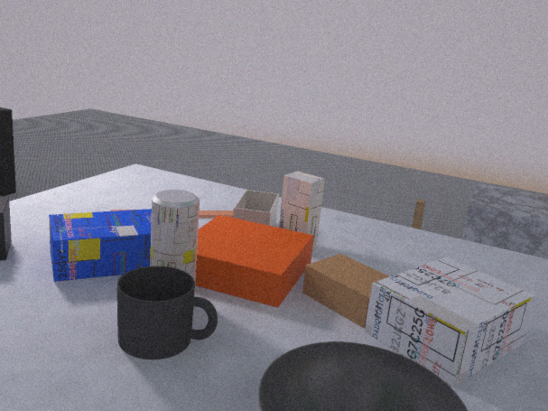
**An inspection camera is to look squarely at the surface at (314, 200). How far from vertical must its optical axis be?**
90°

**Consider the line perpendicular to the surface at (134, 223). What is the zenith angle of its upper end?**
0°

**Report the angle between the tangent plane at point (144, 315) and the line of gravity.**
1°

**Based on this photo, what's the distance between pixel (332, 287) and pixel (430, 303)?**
5 inches

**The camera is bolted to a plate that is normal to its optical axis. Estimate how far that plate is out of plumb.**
19°

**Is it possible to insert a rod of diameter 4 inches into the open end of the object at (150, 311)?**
No

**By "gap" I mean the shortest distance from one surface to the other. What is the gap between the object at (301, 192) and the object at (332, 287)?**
3 inches

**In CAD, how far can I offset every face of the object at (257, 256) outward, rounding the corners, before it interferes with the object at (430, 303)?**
4 inches

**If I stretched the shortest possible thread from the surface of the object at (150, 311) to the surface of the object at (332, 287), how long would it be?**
7 inches

